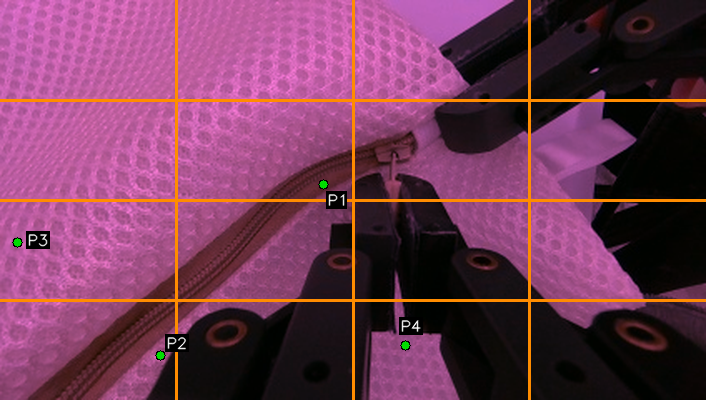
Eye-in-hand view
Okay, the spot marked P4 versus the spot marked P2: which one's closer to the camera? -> the spot marked P2
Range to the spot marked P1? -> Looks like 0.124 meters.
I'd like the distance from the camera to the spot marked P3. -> 0.109 meters.
